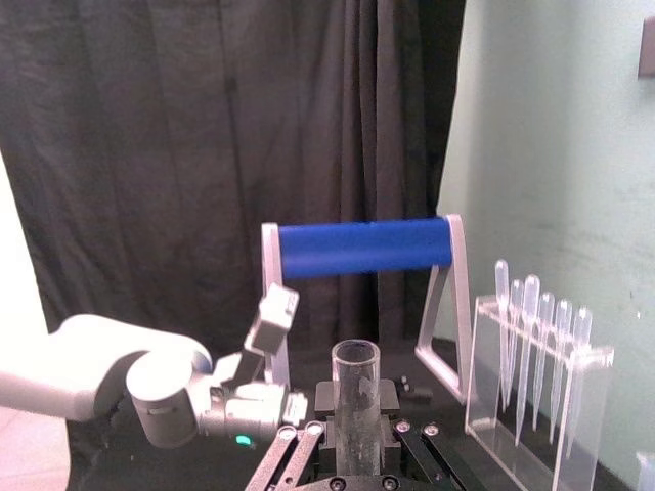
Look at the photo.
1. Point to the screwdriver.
This photo doesn't show any screwdriver.
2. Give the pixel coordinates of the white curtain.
I don't see the white curtain anywhere in the frame.
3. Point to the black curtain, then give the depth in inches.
(x=183, y=154), 45.6 inches
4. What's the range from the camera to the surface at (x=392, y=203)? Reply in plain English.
The estimated depth of the surface at (x=392, y=203) from the camera is 36.2 inches.
